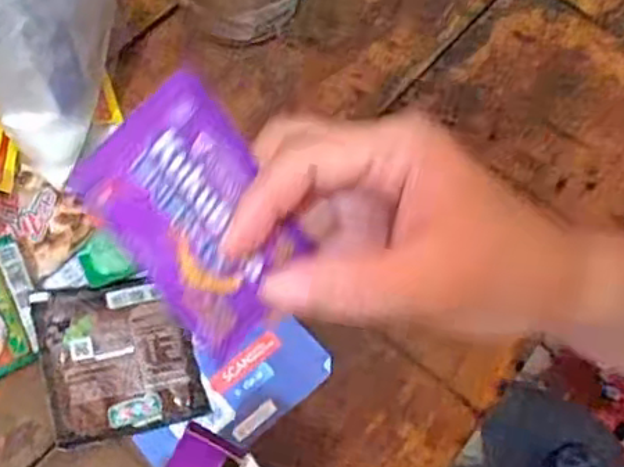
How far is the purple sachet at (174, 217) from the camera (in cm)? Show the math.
Opposite edges: (115, 130), (270, 322)
Physical span ≈ 7.6 cm
Span in pixels = √((270 − 115)² + (322 − 130)²) = 247 px
Focal length ≈ 780 px
Distance from the camera = focal length × physical span / span in pixels = 780 × 7.6 / 247 = 24.0 cm
